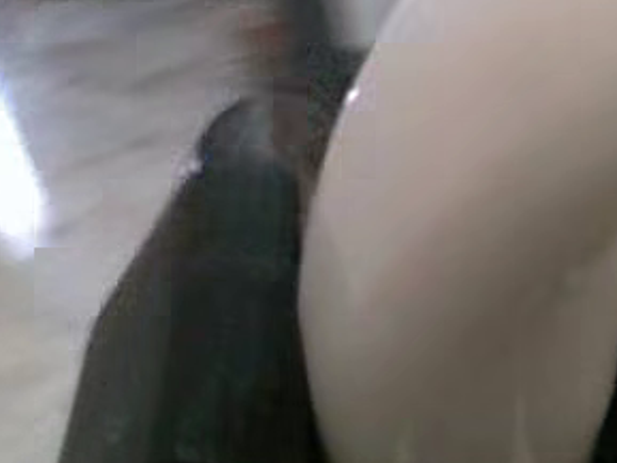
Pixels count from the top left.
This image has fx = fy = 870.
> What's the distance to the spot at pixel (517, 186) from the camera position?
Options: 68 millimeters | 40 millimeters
68 millimeters
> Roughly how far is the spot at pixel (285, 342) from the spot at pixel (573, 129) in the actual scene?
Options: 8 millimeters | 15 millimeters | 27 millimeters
27 millimeters
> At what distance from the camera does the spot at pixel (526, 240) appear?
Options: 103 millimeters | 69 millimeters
69 millimeters
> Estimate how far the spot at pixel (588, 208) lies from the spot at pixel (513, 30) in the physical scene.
15 millimeters
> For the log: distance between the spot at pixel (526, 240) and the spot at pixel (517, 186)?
5 millimeters
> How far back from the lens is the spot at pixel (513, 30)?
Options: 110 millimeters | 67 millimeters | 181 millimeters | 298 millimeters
67 millimeters
